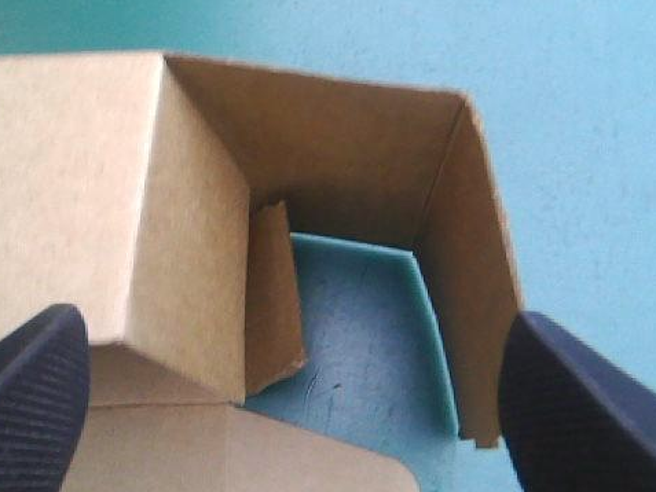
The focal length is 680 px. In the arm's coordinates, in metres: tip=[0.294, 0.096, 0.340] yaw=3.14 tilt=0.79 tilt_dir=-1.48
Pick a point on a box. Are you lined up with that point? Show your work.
Box: at (222, 147)
Where the gripper would land if lowered straight down: (332, 440)
Gap right in the image ≈ -0.044 m
Gap up in the image ≈ 0.114 m
Image right, in the arm's axes = (cos(yaw), sin(yaw)) = (cos(3.14), sin(3.14)) = (-1.000, 0.002)
Image up, in the arm's axes = (-sin(yaw), cos(yaw)) = (-0.002, -1.000)
Move = gap right × image right + gap up × image up = -0.044 × (-1.000, 0.002) + 0.114 × (-0.002, -1.000) = (0.044, -0.114) m
New position = tip + move = (0.294, 0.096) + (0.044, -0.114) = (0.338, -0.018) m
Distance to move = √(0.044² + (-0.114)²) = 0.122 m
Lined up (within 0.02 m)? 0.122 ≥ 0.02, so no
